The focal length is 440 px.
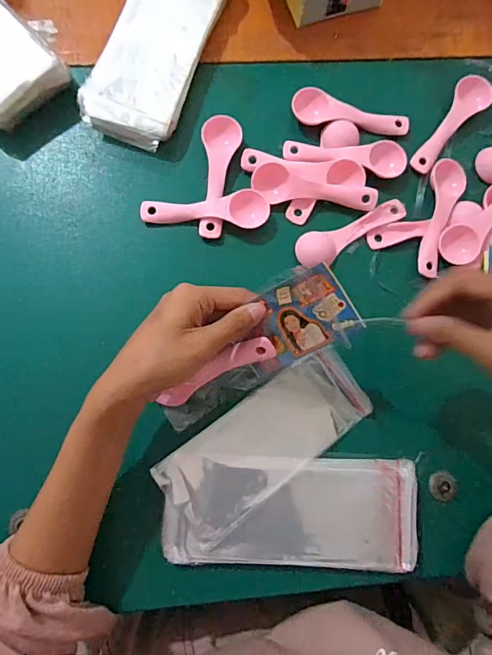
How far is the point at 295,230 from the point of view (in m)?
0.402

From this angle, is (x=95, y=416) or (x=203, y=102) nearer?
(x=95, y=416)

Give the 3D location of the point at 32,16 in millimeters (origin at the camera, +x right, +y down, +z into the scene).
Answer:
(-209, -305, 430)

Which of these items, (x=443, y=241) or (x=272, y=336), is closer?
(x=272, y=336)

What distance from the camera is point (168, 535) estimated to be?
34.0 cm

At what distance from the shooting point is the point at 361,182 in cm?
39.9

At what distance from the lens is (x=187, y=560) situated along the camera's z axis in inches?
13.09

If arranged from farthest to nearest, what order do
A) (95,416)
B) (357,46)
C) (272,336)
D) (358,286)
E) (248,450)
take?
(357,46) > (358,286) > (248,450) > (272,336) > (95,416)

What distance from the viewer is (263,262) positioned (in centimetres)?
39.7

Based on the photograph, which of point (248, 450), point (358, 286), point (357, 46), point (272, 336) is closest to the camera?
point (272, 336)

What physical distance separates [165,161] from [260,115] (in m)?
0.101

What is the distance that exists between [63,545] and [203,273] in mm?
236

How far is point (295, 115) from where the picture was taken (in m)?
0.416

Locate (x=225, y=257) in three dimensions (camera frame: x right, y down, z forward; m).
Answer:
(-0.019, -0.063, 0.397)

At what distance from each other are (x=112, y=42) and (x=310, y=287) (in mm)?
308

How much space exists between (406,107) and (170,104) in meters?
0.228

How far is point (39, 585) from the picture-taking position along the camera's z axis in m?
0.280

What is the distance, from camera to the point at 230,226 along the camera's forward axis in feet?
1.302

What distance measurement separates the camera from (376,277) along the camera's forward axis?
39.9cm

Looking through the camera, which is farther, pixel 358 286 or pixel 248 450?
pixel 358 286

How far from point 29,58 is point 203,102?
151 mm

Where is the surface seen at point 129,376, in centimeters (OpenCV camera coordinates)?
(-7.5, 3.2, 28.1)

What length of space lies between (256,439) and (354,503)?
9.4cm
